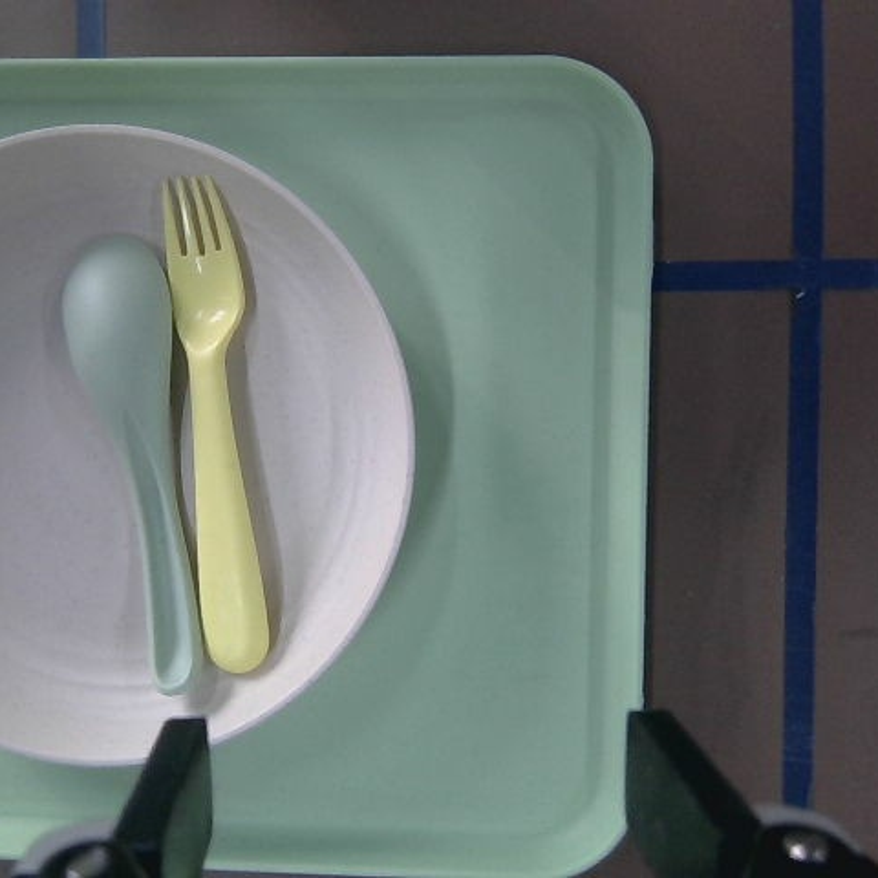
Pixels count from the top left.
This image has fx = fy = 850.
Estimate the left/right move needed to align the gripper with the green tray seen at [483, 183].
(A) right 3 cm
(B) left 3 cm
A

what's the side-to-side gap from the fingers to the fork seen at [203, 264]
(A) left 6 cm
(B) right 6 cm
A

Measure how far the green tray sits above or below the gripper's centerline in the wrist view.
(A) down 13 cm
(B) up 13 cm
B

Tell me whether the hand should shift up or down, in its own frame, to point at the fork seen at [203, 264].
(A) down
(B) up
B

